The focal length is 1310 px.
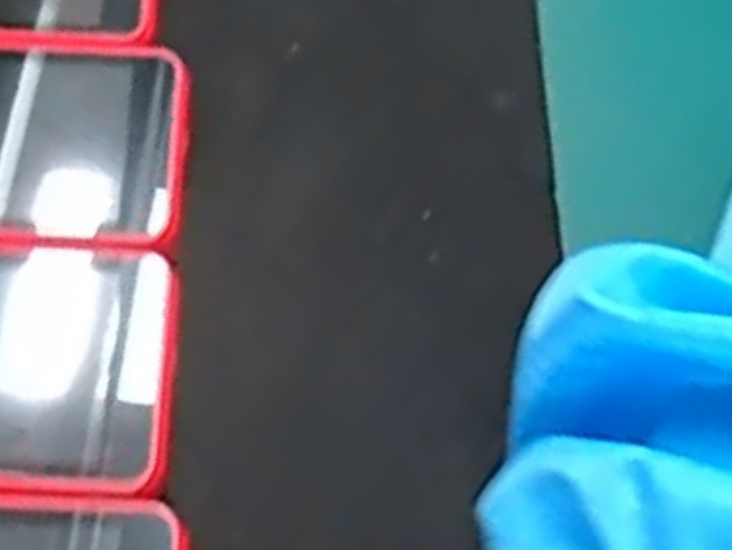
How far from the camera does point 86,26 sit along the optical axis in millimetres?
351

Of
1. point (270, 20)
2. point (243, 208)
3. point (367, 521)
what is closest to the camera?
point (367, 521)

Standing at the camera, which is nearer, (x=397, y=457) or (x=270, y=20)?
(x=397, y=457)

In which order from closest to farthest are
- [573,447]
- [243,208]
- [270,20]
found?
[573,447] → [243,208] → [270,20]

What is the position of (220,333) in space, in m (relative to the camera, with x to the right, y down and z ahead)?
(-0.036, 0.014, 0.321)

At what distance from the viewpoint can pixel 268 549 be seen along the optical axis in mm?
301

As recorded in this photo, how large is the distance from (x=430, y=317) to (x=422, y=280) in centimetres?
1.1

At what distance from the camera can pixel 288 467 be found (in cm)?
31.0

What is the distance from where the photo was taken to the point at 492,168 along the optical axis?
359mm

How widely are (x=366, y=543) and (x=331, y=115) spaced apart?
0.123 metres

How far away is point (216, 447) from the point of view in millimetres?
309

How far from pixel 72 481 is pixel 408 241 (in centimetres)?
10.9

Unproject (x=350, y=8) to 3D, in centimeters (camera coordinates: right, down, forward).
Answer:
(-0.5, -7.8, 38.0)

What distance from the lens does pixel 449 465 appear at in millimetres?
314

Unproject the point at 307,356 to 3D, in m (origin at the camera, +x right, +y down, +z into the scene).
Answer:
(-0.014, 0.020, 0.323)

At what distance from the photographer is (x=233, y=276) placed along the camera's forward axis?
0.329 m

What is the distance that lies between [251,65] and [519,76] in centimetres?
7.6

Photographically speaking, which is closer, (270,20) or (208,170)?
(208,170)

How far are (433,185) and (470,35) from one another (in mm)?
54

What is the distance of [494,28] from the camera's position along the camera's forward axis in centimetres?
38.4

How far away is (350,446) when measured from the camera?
314 millimetres

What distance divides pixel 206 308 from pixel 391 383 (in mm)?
49

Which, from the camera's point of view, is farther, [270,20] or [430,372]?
[270,20]
